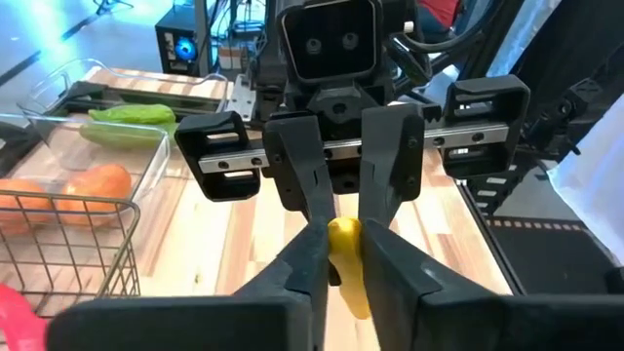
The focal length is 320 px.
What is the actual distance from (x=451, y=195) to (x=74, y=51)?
3085 mm

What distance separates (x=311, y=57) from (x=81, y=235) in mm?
404

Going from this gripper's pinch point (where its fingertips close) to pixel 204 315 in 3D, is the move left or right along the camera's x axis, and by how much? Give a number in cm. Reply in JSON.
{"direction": "left", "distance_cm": 2.3}

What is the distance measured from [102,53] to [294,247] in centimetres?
316.5

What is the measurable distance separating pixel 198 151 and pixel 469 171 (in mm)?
157

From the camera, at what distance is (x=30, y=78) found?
2.130 meters

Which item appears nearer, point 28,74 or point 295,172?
point 295,172

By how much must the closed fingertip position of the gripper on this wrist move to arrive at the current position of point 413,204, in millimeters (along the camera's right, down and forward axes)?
(159, 25, 431)

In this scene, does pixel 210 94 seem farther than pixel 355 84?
Yes

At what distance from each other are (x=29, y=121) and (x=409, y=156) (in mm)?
610

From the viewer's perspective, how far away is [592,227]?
1.919 m

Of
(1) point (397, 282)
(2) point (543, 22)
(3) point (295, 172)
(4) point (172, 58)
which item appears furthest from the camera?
(2) point (543, 22)

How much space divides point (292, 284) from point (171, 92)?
72.8 centimetres

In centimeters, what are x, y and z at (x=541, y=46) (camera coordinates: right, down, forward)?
(184.0, -107.3, 253.4)

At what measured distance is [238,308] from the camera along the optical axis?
1.39 inches

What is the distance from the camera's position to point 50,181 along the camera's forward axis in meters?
0.456

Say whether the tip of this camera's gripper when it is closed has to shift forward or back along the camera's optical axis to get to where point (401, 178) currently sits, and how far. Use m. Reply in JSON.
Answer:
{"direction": "forward", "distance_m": 0.057}

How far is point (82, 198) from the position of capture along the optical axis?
305mm

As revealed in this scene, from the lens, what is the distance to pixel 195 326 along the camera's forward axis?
36 millimetres

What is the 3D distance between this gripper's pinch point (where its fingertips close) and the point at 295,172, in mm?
49

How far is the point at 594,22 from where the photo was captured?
207.5 cm

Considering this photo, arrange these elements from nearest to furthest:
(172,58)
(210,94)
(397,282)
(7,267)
(397,282) < (7,267) < (210,94) < (172,58)

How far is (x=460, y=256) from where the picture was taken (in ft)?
1.538

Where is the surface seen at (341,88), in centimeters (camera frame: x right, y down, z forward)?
(1.5, -5.1, 17.7)

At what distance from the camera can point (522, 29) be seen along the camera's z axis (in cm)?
276.2

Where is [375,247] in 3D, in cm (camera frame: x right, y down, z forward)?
(1.6, 1.8, 8.4)

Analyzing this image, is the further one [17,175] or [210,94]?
[210,94]
